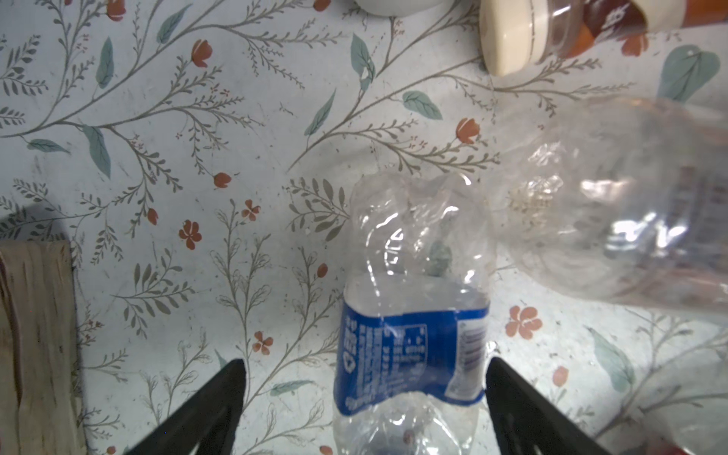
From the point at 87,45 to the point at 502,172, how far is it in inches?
10.97

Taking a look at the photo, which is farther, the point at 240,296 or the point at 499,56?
the point at 240,296

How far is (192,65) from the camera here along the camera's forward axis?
16.0 centimetres

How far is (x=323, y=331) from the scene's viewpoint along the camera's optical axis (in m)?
0.15

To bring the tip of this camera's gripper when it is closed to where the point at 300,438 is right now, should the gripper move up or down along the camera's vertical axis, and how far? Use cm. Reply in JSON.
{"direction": "down", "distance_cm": 6.7}

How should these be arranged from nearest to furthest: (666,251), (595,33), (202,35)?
(666,251) → (595,33) → (202,35)

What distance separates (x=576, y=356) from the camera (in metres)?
0.12

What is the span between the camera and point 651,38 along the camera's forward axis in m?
0.11

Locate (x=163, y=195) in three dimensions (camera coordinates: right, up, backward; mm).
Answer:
(-131, 20, -167)

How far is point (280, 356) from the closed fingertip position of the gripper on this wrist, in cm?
8.1

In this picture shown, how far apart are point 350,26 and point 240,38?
0.224 ft

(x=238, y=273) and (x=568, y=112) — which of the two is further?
(x=238, y=273)

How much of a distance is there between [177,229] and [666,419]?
27.7 cm

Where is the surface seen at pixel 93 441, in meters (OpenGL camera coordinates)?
(-0.197, -0.145, -0.185)

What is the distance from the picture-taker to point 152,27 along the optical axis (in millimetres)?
165

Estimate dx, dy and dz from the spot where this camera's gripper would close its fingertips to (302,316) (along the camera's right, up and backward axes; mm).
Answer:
(-36, 2, -56)

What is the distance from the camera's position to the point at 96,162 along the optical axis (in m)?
0.18

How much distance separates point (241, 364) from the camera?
0.09 meters

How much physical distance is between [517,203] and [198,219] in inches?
7.26

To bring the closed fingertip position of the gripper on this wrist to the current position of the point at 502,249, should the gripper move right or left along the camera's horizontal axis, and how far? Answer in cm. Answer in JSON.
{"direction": "right", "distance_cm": 7.0}

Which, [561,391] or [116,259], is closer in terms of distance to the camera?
[561,391]

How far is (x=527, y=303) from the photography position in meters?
0.13

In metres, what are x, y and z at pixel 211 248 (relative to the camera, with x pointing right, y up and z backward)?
(-0.097, -0.013, -0.161)

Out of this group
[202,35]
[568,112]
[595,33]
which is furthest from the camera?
[202,35]

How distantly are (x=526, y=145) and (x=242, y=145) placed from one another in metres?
0.16

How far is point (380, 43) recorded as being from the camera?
0.449ft

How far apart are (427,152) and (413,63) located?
44mm
